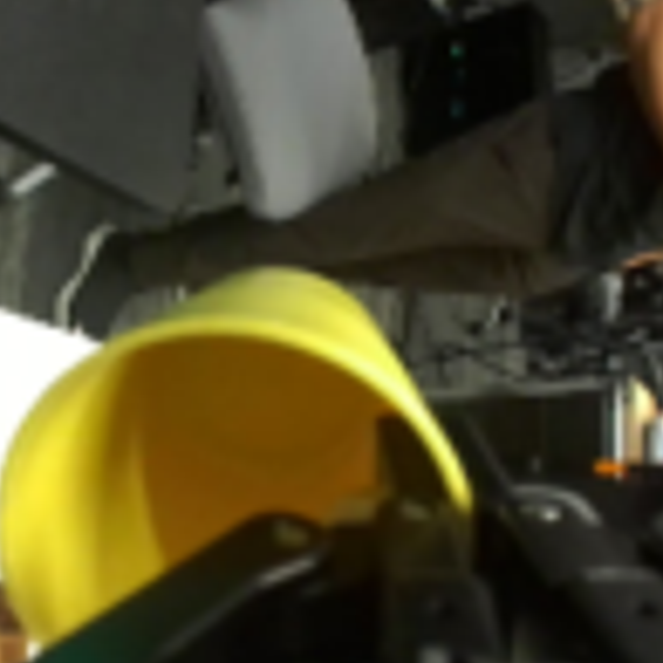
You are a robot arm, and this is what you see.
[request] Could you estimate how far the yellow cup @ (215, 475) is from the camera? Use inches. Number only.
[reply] 7.6
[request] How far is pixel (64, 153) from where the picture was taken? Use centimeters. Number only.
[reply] 62.6
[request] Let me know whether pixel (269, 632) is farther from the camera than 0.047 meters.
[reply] yes
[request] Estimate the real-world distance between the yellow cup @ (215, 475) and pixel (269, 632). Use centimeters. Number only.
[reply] 9.1
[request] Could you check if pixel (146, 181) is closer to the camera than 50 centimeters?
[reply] no
